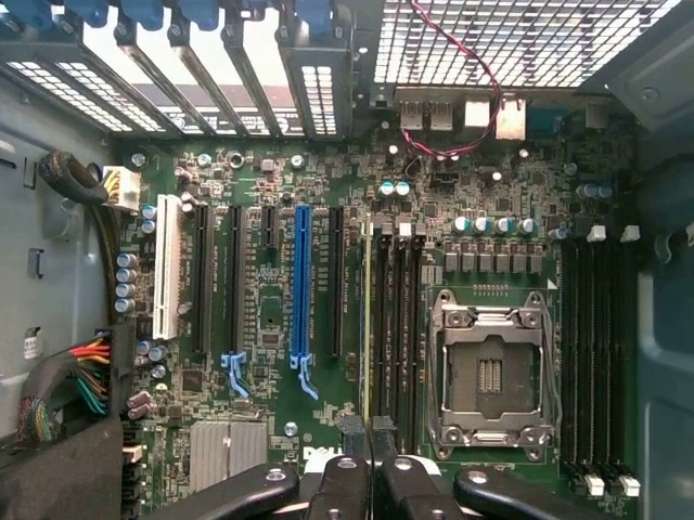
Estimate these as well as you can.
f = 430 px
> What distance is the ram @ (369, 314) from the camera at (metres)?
It's roughly 0.260m from the lens.
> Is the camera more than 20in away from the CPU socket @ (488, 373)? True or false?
false
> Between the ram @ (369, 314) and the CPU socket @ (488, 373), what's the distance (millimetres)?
Estimated: 81mm.
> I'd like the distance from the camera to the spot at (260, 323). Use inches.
Close to 10.4in.
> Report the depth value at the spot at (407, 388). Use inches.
That's 10.2in.
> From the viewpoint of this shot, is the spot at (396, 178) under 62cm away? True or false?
true
